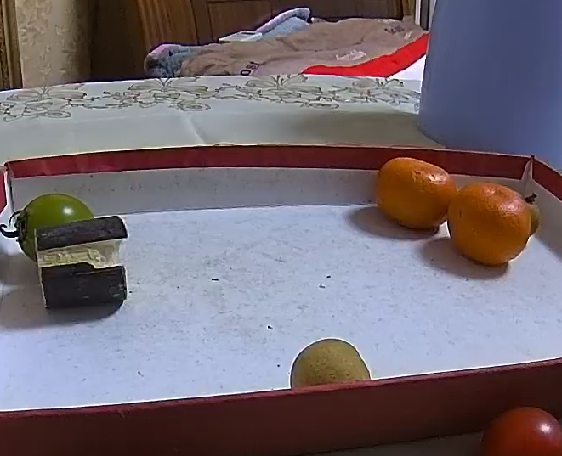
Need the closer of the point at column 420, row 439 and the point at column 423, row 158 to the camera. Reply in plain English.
Of the point at column 420, row 439 and the point at column 423, row 158, the one in front from the camera's view is the point at column 420, row 439.
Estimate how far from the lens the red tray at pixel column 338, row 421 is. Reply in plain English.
Judging by eye, the red tray at pixel column 338, row 421 is 0.175 m from the camera.
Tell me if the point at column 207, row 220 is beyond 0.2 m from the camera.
yes
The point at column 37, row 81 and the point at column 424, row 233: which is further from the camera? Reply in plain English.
Between the point at column 37, row 81 and the point at column 424, row 233, the greater distance from the camera belongs to the point at column 37, row 81.
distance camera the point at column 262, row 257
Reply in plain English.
The point at column 262, row 257 is at a depth of 0.301 m.
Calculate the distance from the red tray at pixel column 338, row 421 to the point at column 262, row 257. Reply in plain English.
The segment joining the red tray at pixel column 338, row 421 and the point at column 262, row 257 has a length of 0.134 m.
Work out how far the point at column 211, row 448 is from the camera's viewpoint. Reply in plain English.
From where the picture was taken, the point at column 211, row 448 is about 0.168 m away.
